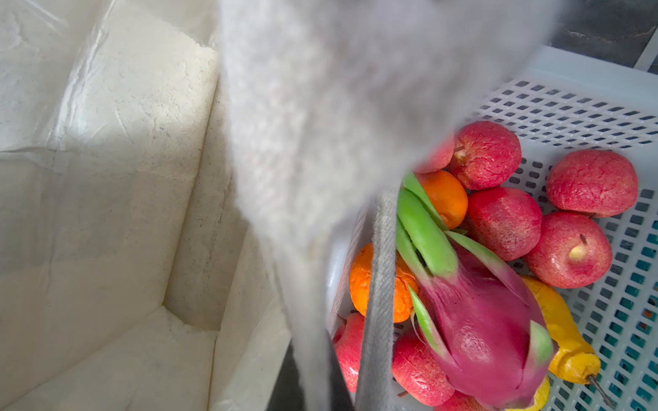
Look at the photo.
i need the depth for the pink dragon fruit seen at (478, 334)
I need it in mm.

Around 198 mm.

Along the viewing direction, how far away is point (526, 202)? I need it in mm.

245 mm.

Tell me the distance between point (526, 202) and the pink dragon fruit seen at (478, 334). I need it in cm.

About 11.3 cm apart.

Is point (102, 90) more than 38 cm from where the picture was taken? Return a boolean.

False

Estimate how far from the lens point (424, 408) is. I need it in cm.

About 32.8 cm.

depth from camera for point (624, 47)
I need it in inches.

10.9 in from the camera.

